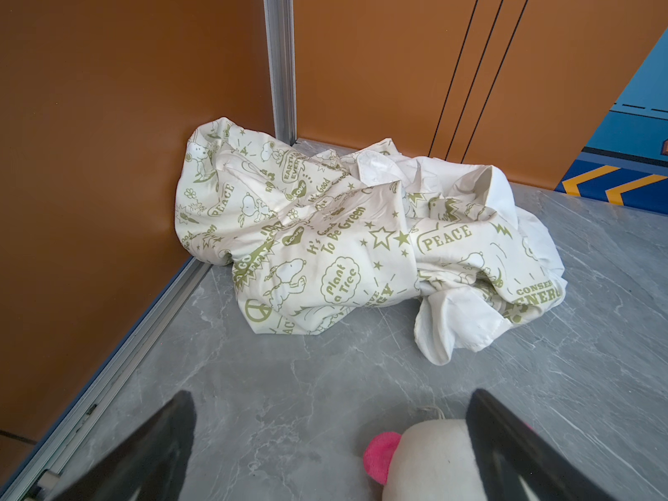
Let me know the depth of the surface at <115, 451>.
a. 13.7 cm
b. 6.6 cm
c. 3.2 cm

b. 6.6 cm

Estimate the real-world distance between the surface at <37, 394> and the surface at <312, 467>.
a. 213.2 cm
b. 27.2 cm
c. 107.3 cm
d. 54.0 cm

b. 27.2 cm

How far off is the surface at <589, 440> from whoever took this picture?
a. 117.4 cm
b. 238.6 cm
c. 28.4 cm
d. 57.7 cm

c. 28.4 cm

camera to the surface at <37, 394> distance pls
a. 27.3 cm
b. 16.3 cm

a. 27.3 cm

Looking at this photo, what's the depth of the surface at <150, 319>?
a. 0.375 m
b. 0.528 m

a. 0.375 m

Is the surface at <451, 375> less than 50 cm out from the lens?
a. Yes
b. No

a. Yes

